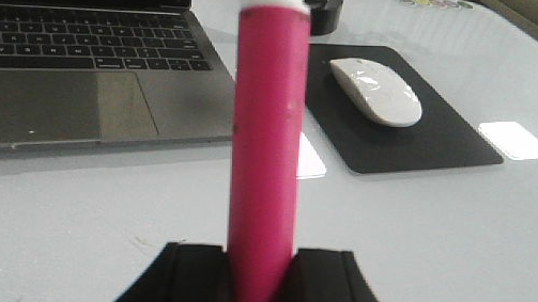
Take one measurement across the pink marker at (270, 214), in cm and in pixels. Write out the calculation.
Actual span ~ 1.4 cm
Opposite edges: (229, 213), (295, 216)
Apparent span = sqrt((295 - 229)**2 + (216 - 213)**2) = 66 px
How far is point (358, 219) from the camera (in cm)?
37.5
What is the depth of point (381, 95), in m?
0.475
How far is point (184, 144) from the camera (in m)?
0.393
